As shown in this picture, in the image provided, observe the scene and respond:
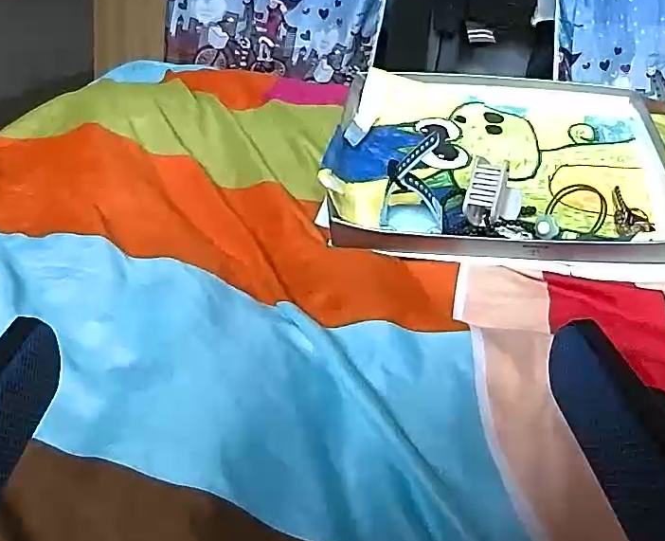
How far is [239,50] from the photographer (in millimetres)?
1418

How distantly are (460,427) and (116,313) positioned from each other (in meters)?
0.235

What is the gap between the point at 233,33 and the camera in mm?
1403

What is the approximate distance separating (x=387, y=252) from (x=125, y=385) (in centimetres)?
27.4

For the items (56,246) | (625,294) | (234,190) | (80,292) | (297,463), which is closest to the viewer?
(297,463)

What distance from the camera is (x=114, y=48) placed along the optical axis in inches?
66.38

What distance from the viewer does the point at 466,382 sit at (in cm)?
37.6

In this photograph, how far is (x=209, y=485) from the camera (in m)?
0.265

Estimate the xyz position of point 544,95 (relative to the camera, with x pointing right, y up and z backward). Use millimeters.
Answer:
(266, 207, -665)

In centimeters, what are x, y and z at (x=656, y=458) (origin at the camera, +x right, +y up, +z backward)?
(4.7, -3.0, -7.4)

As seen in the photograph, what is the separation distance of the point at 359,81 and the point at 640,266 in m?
0.376

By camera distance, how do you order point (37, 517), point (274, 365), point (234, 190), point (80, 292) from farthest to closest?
point (234, 190)
point (80, 292)
point (274, 365)
point (37, 517)

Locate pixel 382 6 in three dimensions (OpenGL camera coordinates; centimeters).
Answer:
(12.5, 62.2, -128.0)

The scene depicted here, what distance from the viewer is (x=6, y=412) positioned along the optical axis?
0.284ft

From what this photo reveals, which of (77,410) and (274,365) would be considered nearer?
(77,410)

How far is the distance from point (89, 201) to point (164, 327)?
0.627ft

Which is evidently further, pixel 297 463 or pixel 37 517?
pixel 297 463

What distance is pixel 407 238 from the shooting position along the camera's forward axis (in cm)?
51.0

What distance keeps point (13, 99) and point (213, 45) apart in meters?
1.341

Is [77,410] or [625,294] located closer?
[77,410]

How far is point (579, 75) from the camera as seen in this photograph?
122.3cm

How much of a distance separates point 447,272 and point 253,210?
19.3 cm

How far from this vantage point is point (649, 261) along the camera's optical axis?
49.7 centimetres
